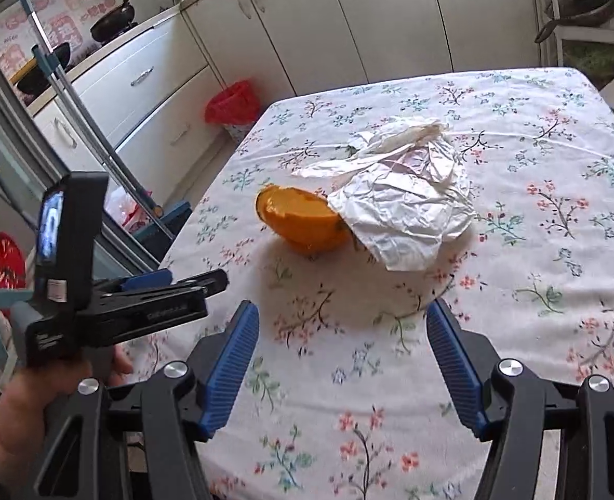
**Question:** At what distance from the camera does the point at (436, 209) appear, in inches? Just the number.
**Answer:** 8.1

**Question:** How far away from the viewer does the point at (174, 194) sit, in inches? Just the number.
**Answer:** 52.4

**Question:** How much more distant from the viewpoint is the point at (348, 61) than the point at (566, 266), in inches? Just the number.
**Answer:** 39.8

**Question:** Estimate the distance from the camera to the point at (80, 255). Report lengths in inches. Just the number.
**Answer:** 5.8

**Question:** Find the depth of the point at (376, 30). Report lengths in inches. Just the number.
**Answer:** 39.6

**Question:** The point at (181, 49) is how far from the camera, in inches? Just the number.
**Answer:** 47.8

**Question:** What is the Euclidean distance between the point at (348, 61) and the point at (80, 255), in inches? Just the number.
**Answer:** 52.2

